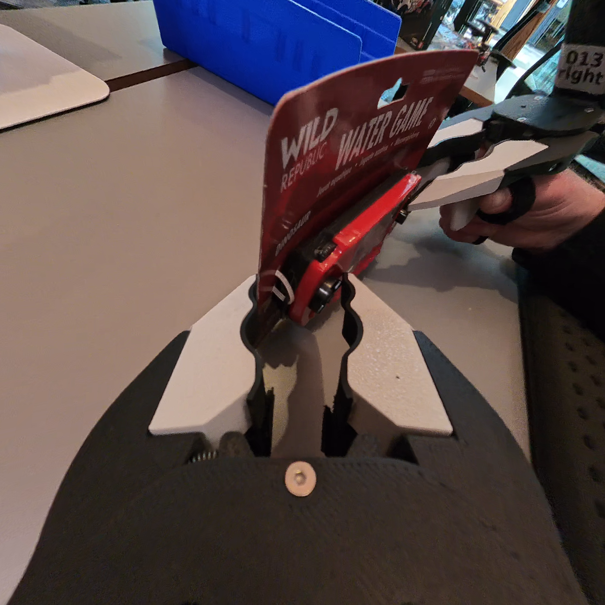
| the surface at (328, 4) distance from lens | 39.6 cm |
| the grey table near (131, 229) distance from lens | 19.6 cm |
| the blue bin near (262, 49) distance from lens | 30.5 cm |
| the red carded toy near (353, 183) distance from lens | 13.5 cm |
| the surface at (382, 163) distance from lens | 14.7 cm |
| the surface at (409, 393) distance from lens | 7.0 cm |
